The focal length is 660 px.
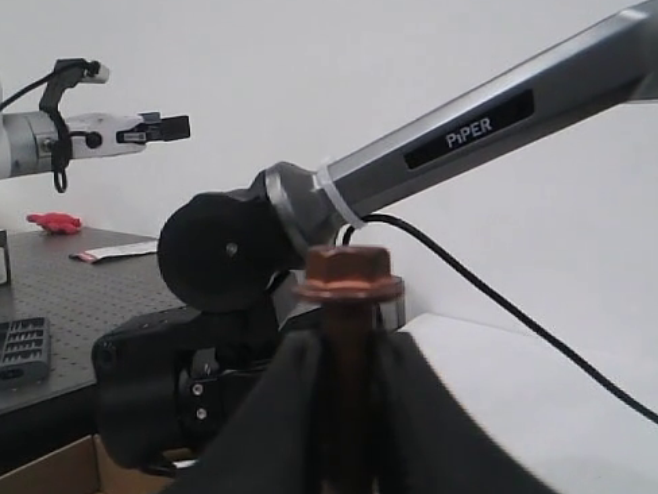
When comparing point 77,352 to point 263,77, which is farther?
point 263,77

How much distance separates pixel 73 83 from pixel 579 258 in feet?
2.150

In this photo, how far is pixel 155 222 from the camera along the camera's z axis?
152.4cm

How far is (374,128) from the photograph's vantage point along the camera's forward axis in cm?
101.6

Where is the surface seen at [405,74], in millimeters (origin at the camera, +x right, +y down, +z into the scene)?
(111, -251, 955)

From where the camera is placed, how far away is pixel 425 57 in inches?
36.44

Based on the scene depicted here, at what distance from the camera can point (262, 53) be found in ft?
3.751

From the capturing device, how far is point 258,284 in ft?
1.293

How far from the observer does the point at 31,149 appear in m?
0.781

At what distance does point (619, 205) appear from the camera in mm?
796

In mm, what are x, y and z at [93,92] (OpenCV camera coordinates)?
(-553, -364, 1561)

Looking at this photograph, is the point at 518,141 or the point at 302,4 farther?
the point at 302,4

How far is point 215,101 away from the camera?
1263mm

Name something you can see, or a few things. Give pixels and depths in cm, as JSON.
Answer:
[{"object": "bolt", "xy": [347, 296], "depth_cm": 10.9}]

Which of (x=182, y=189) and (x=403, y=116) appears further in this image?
(x=182, y=189)

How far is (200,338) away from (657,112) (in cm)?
60.2

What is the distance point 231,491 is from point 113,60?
1539 millimetres

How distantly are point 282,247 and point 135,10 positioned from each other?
3.768 ft
